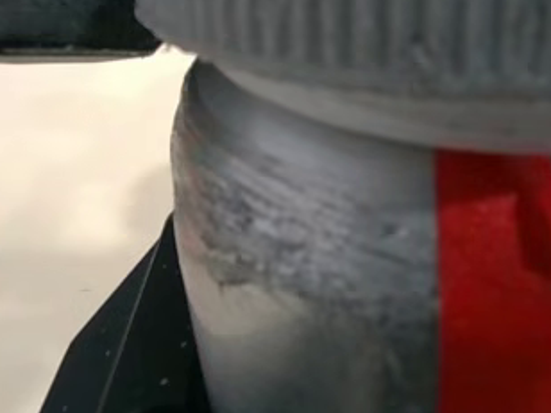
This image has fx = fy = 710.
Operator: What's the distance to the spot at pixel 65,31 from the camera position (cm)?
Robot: That's 6.4 centimetres.
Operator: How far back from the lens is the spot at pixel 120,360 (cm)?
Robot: Looks like 6.7 centimetres.
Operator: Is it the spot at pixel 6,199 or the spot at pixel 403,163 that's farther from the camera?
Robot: The spot at pixel 6,199, it's more distant.
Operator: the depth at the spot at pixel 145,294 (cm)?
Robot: Close to 7.3 centimetres.
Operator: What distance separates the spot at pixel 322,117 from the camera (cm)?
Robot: About 5.4 centimetres.
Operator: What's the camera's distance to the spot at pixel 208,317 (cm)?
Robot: Roughly 6.0 centimetres.
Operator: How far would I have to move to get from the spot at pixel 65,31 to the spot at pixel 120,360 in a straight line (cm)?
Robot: 3.0 centimetres
